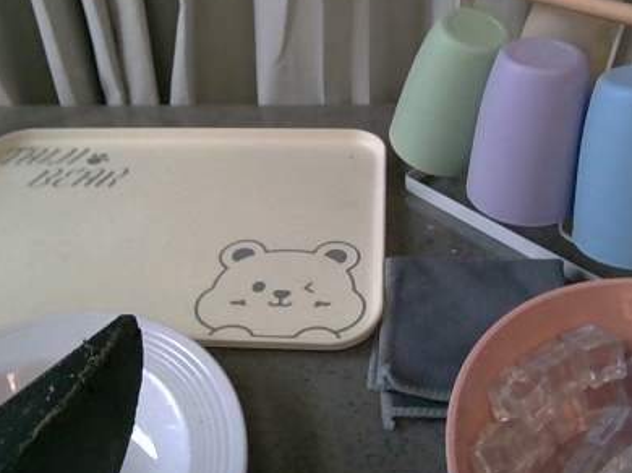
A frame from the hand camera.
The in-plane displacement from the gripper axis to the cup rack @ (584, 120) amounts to 12.7 centimetres to the right and 8.7 centimetres down.
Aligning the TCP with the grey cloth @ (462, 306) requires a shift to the right.
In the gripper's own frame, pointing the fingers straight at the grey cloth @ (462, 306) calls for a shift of 5.9 centimetres to the right and 20.3 centimetres down.
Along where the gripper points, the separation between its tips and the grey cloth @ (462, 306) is 24.8 centimetres.
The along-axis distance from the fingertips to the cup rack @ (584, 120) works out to 28.1 centimetres.
